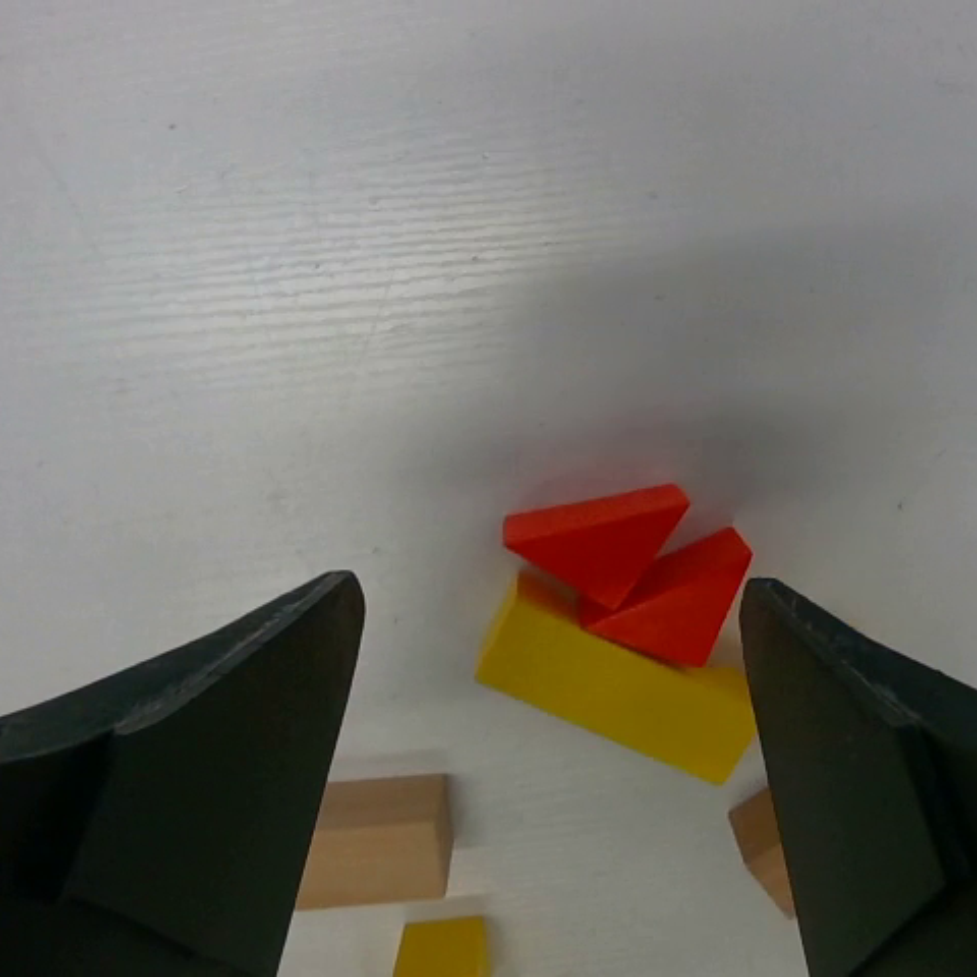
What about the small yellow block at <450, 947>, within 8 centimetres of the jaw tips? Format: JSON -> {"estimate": false}
